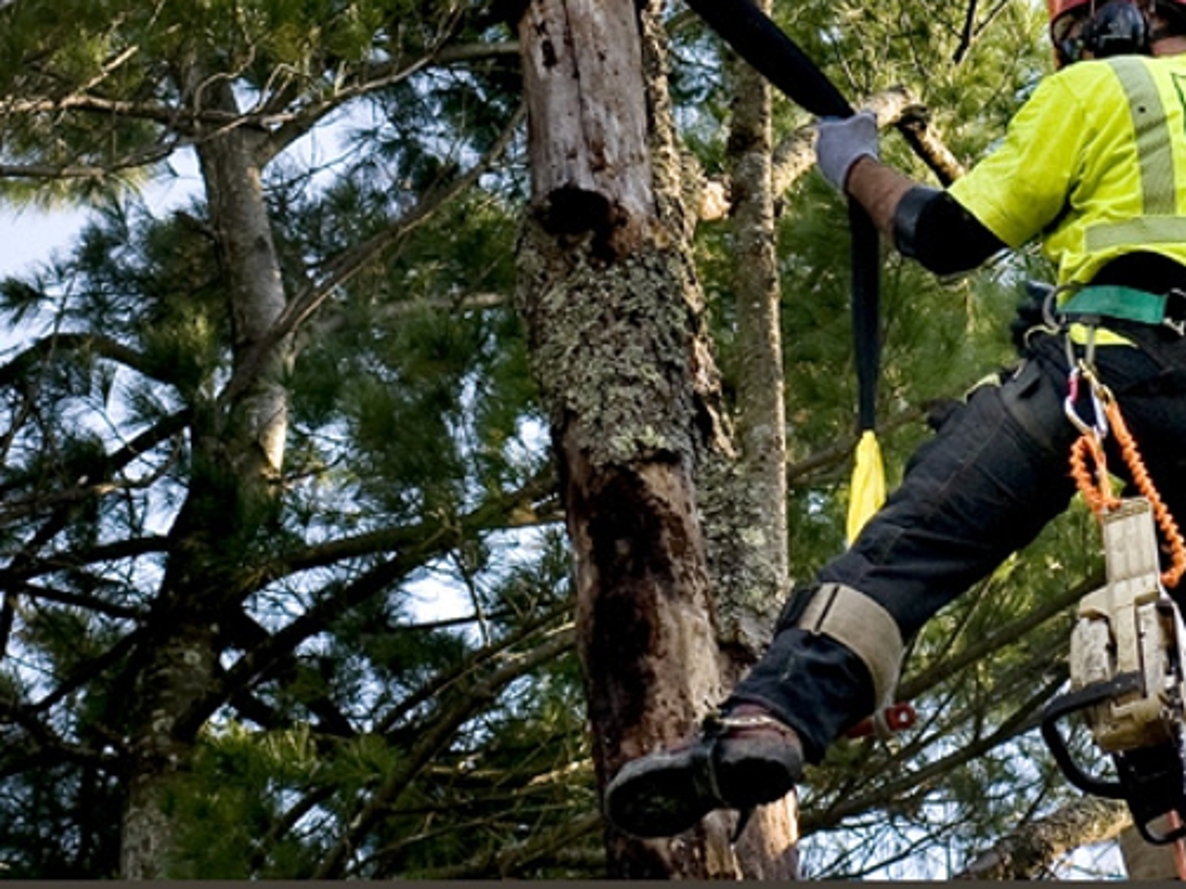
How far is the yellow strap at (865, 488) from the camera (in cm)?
715.0
